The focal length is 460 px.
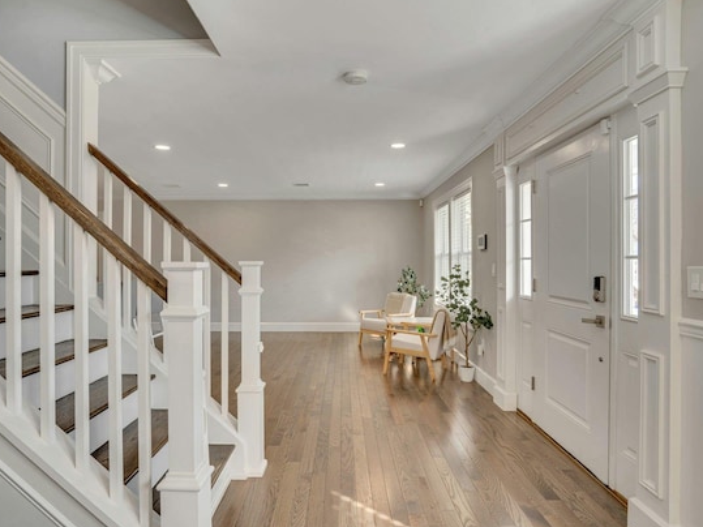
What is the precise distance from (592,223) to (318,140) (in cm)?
266

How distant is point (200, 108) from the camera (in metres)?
3.56

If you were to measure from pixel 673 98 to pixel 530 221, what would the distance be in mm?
1645

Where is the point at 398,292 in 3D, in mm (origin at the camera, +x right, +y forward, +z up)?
(720, 7164, -455)

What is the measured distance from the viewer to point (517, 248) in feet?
12.3

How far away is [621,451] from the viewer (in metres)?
2.34

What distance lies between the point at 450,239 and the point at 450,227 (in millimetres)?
154

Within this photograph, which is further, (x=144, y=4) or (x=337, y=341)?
(x=337, y=341)

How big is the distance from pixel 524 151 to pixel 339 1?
6.12 feet

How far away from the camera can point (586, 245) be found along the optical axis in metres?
2.69

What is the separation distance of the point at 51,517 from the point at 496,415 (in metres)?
2.99

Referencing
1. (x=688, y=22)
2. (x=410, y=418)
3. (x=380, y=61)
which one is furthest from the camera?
(x=410, y=418)

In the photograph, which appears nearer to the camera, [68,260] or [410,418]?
[68,260]

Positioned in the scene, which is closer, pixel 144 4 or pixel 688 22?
pixel 688 22

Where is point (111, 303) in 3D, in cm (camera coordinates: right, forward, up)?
(-80, 152, -13)

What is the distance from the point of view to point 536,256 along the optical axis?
11.0 ft

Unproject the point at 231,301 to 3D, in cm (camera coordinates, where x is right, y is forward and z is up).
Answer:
(-213, 811, -68)

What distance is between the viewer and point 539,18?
228 cm

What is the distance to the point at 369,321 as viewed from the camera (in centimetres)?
611

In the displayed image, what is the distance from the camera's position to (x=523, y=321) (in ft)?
11.8

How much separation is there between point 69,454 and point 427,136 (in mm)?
3730

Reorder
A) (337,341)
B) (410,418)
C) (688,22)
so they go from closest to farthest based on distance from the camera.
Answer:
(688,22) → (410,418) → (337,341)

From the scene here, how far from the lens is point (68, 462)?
5.14 ft
